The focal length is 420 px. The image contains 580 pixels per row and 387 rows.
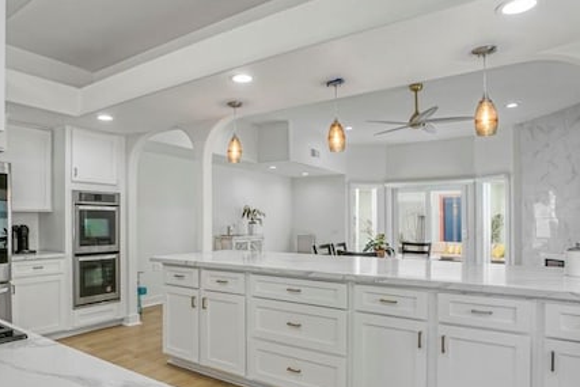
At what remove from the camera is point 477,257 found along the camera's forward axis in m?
7.29

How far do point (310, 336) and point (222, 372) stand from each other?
0.89m

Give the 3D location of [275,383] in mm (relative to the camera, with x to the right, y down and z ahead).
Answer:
(-105, 1253, 2728)

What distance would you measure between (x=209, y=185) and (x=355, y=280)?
2.16 meters

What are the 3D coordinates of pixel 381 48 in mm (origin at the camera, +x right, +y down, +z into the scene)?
(489, -799, 2456)

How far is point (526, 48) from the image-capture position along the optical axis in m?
2.59

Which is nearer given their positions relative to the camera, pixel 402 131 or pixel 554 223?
pixel 554 223

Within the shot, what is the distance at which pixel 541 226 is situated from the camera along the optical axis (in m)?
5.65

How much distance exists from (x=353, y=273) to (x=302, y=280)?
1.14 feet

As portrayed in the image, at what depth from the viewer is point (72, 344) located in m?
3.84

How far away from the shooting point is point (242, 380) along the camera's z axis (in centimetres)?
293

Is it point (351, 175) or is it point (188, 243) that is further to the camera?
point (351, 175)

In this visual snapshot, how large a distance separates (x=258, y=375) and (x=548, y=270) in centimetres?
190

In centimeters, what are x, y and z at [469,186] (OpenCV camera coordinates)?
(292, -9, 739)

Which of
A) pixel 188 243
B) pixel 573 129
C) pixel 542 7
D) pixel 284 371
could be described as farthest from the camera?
pixel 188 243

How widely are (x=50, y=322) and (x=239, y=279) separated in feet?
7.43

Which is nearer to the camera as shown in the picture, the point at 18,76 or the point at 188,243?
the point at 18,76

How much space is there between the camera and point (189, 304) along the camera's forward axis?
3.18 meters

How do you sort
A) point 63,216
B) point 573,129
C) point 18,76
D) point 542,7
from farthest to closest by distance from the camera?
point 573,129 → point 63,216 → point 18,76 → point 542,7

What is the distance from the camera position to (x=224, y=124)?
4015 mm

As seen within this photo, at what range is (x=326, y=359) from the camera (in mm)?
2543

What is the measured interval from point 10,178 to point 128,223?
140 cm

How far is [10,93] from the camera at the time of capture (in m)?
3.16
